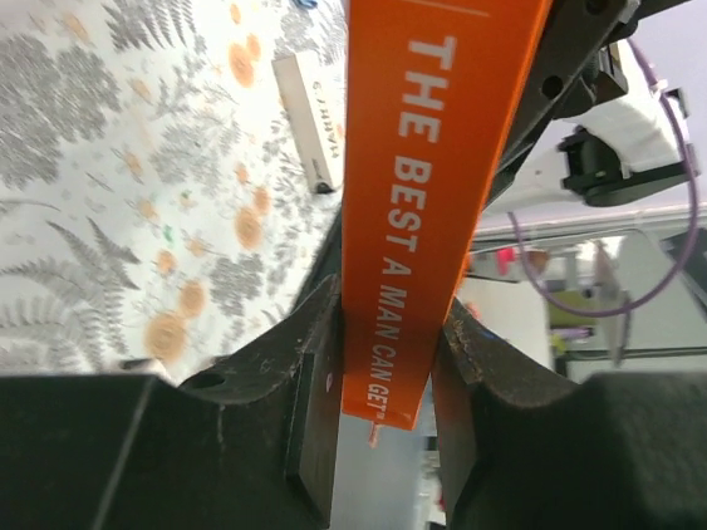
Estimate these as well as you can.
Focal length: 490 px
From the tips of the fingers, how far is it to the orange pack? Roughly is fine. 0.10 m
